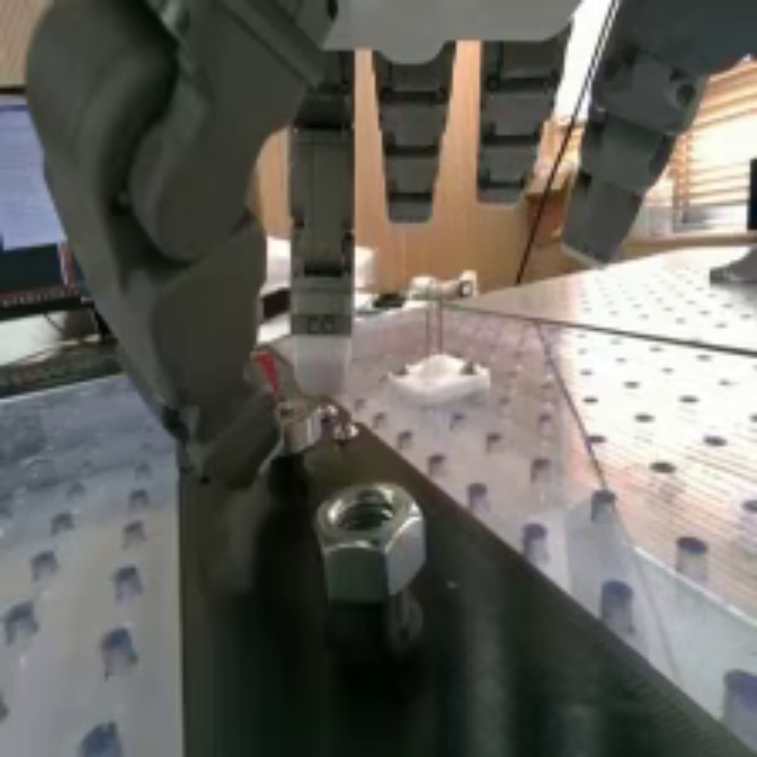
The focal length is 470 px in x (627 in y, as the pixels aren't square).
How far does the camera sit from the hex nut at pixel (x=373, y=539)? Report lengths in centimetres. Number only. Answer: 8
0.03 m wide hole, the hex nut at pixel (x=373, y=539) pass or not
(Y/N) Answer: Y.
